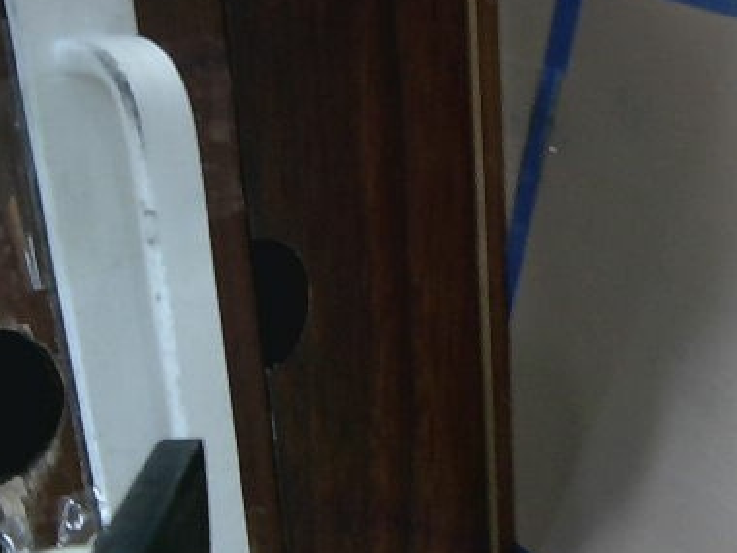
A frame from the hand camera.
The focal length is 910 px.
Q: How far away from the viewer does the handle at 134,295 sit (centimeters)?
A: 21.7
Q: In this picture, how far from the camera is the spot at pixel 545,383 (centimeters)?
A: 34.3
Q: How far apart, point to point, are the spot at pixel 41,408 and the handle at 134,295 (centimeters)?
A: 3.4
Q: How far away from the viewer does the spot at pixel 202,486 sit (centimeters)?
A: 14.5
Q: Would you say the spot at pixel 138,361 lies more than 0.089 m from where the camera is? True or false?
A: True.
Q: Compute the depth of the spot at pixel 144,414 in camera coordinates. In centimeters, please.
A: 22.6
